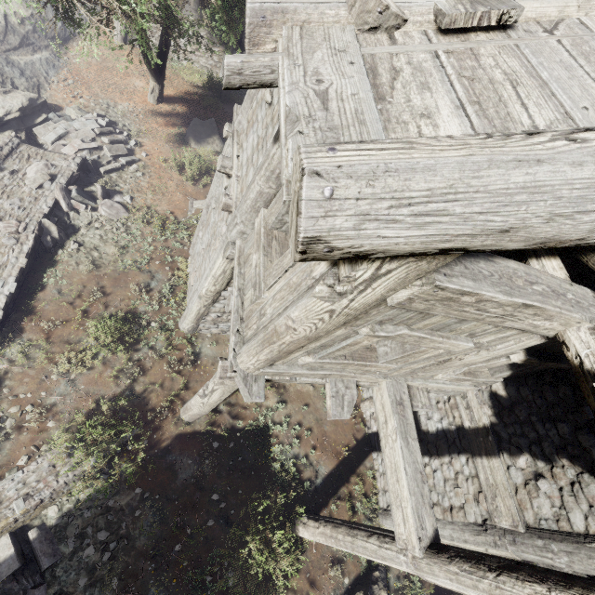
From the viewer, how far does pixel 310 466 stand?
294 inches

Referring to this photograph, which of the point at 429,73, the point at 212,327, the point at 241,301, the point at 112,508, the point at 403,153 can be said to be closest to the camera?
the point at 403,153

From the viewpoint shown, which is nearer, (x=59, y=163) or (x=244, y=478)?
(x=244, y=478)

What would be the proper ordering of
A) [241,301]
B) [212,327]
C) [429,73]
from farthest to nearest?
[212,327] > [241,301] > [429,73]

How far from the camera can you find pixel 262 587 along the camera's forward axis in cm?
595

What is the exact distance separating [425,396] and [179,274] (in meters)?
7.45

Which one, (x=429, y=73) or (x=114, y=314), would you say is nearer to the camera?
(x=429, y=73)

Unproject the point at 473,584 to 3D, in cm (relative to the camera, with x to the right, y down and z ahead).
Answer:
(195, 317, 329)

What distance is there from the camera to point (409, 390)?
5.19m

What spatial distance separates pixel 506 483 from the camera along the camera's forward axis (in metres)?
5.04

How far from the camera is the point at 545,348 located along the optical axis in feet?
12.3

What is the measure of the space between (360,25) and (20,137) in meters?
12.3

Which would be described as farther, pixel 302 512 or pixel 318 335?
pixel 302 512

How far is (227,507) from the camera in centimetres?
646

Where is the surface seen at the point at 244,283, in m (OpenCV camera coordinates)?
(-0.81, -0.22, 4.57)

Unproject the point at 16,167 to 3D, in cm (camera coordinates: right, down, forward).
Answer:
(-842, -388, 891)

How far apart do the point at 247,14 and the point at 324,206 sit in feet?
7.44

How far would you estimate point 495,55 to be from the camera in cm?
224

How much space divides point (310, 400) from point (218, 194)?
5.89 m

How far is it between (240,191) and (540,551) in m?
7.43

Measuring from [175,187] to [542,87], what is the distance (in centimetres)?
1156

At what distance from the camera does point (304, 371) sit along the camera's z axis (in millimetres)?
4152

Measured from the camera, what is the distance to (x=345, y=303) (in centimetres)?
224
